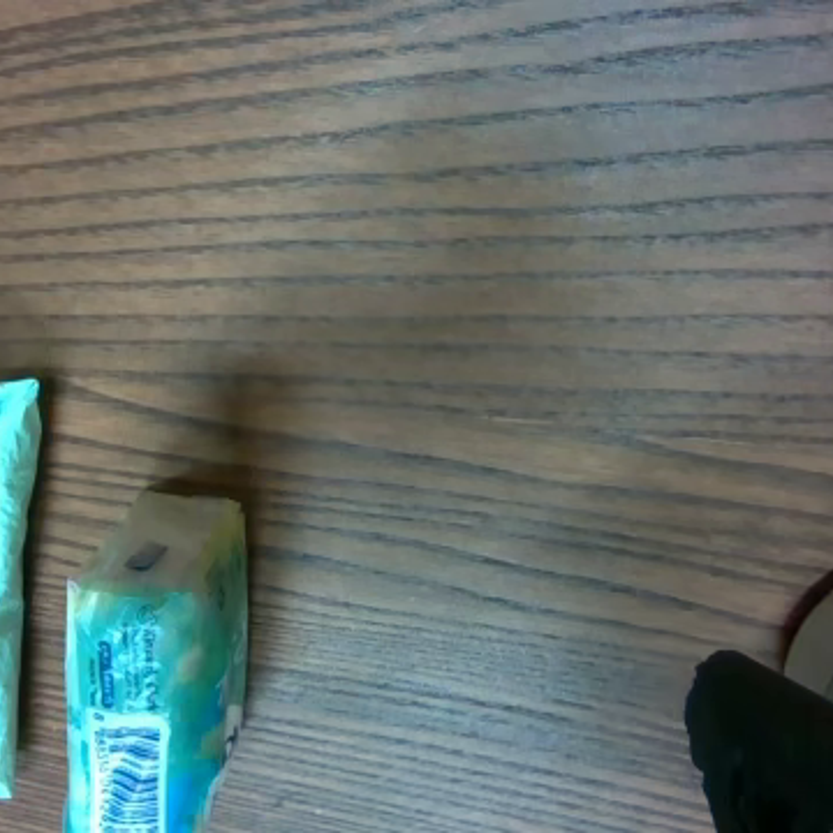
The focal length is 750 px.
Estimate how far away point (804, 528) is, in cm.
16.3
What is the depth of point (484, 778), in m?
0.194
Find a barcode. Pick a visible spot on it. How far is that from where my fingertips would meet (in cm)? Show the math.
Where the fingertips would meet: at (332, 688), depth ~ 9.5 cm
Barcode: at (126, 732), depth ~ 14.7 cm
Forward = object depth - fingertip depth = 14.7 - 9.5 = 5.2 cm
Right of the fingertips ~ -4.1 cm
Down from the fingertips ~ 2.8 cm
Total distance = sqrt(forward**2 + right**2 + down**2) = sqrt(5.2**2 + (-4.1)**2 + 2.8**2) = 7.2 cm
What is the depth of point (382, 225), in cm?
16.4
